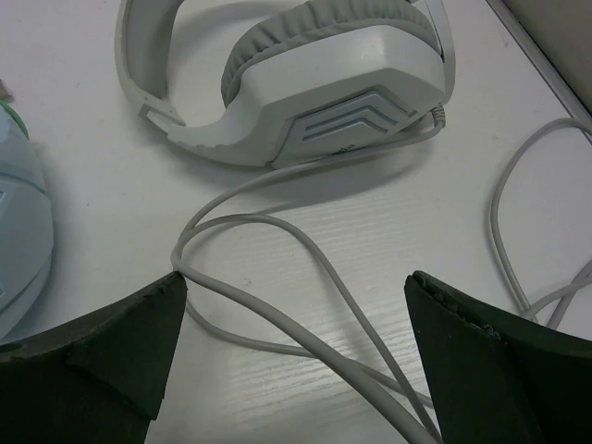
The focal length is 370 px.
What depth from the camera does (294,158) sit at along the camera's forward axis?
21.3cm

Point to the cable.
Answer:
(277, 319)

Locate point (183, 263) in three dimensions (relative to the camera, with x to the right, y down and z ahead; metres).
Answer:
(-0.068, 0.023, 0.213)

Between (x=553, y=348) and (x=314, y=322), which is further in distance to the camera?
(x=314, y=322)

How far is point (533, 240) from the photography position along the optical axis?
21.8 cm

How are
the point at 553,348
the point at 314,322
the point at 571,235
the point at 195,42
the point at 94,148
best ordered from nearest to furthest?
the point at 553,348, the point at 314,322, the point at 571,235, the point at 94,148, the point at 195,42

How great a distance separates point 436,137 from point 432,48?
0.291 feet

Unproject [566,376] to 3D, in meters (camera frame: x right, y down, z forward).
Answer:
(0.045, 0.025, 0.060)

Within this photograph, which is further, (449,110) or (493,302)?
(449,110)

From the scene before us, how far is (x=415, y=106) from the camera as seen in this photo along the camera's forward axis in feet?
0.60

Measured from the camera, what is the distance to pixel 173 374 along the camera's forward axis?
186mm

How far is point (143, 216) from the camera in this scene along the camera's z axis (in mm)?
227

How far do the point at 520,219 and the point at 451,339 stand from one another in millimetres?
155

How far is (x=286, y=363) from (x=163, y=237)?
10.5 cm

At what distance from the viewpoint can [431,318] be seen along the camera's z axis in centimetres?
12.1

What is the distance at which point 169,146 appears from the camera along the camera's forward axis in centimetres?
25.2

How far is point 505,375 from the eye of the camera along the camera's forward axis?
3.07 inches

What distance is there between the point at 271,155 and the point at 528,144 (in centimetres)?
18.1
